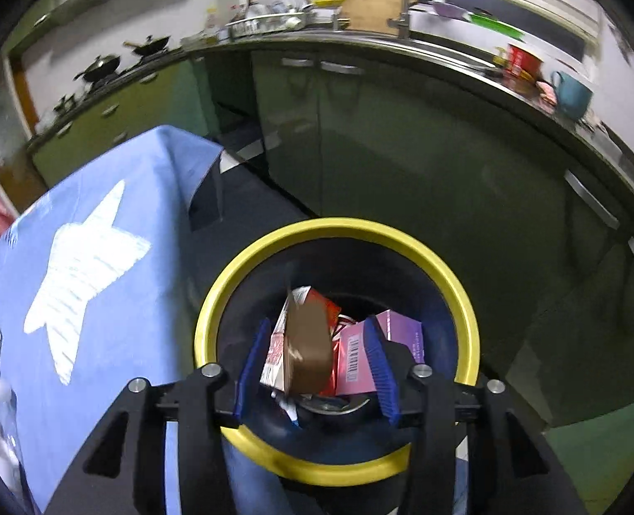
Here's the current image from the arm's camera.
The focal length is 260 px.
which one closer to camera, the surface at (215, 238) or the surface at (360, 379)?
the surface at (360, 379)
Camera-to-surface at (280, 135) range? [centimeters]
about 92.7 cm
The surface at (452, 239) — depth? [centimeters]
about 57.2 cm
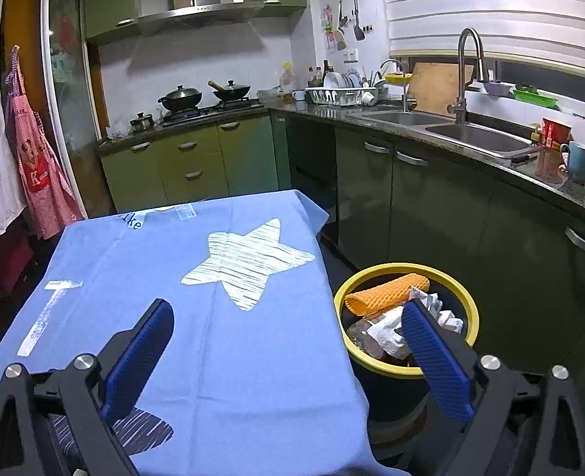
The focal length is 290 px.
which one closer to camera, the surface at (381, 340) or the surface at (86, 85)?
the surface at (381, 340)
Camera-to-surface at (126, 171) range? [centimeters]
about 170.6 cm
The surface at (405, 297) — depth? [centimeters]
about 41.7 cm
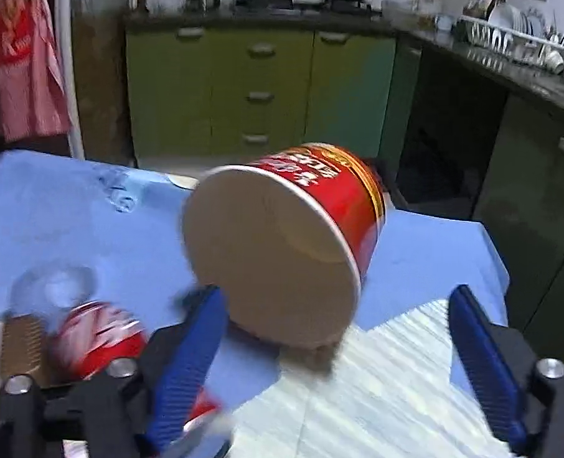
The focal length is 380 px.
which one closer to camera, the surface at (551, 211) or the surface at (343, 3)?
the surface at (551, 211)
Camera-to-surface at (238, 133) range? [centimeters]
about 181.9 cm
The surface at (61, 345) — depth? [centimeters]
about 18.5 cm
